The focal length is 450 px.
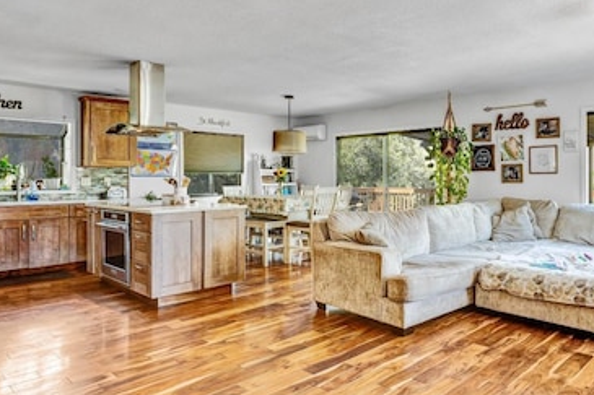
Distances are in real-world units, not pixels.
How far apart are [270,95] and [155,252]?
309 centimetres

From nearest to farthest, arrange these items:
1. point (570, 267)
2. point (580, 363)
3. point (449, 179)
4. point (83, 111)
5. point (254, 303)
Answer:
point (580, 363) < point (570, 267) < point (254, 303) < point (449, 179) < point (83, 111)

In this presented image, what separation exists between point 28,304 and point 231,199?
305 centimetres

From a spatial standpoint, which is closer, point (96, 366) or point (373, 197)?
point (96, 366)

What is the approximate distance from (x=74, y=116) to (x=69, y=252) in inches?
74.1

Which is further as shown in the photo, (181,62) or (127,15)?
(181,62)

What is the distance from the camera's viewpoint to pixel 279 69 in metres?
4.97

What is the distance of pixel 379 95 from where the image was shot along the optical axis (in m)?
6.34

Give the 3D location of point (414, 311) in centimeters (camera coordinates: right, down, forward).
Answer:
(91, 86, 336)

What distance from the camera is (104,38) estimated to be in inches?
162

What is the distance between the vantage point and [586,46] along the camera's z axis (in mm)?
3627

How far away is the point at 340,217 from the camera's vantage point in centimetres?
405

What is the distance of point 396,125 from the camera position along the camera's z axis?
282 inches

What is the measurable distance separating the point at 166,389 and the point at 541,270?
278 cm

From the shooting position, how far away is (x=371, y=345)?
3.16 m

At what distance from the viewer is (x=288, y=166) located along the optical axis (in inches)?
361

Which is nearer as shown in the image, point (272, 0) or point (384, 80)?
point (272, 0)

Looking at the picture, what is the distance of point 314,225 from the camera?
415 centimetres

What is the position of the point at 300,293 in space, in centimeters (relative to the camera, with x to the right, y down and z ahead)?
(7, 96, 466)

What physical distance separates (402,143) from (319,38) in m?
3.95

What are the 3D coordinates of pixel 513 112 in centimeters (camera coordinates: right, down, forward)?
(293, -115, 560)

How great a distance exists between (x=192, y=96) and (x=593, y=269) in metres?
5.69

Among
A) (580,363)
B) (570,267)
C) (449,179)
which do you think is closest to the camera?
(580,363)
